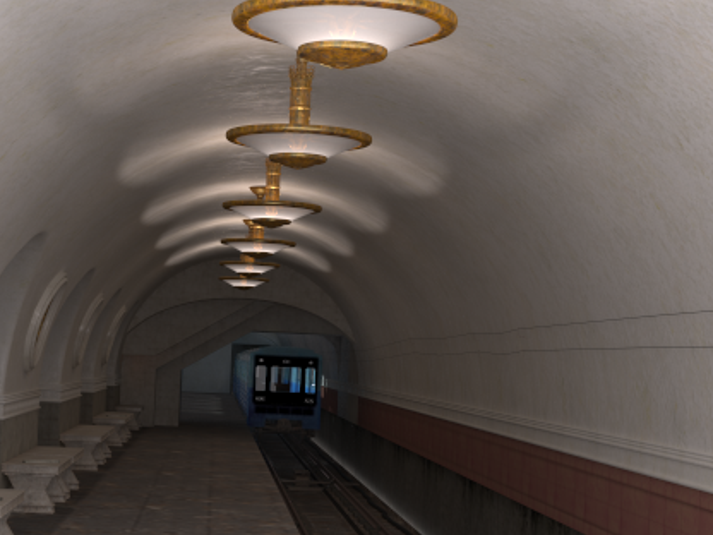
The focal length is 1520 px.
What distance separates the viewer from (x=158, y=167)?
1599 cm

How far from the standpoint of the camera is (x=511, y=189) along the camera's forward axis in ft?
43.4

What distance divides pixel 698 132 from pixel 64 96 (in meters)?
4.14

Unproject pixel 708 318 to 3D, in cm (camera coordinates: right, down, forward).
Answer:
(229, 34, 1023)

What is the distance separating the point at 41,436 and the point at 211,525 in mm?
6804

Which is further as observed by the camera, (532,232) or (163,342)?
(163,342)

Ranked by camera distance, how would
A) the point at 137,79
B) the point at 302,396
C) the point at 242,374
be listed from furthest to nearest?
1. the point at 242,374
2. the point at 302,396
3. the point at 137,79

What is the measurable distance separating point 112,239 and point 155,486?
129 inches

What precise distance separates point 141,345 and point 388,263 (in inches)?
535

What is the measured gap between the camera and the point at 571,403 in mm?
14479

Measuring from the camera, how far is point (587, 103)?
986 cm

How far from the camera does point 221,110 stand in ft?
44.8

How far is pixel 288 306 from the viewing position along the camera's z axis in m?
35.1

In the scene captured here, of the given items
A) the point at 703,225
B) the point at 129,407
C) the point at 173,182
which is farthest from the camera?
the point at 129,407

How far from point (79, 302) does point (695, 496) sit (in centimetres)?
1229

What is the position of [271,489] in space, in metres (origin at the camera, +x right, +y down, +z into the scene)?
(-1.12, 2.95, 20.13)

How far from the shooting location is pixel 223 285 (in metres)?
34.4

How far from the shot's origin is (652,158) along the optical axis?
382 inches

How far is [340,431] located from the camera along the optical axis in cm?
4110

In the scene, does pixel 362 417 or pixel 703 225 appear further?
pixel 362 417

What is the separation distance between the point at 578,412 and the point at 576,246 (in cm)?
220

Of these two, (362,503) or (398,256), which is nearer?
(398,256)

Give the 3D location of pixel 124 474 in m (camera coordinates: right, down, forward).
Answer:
(-3.30, 2.94, 21.38)
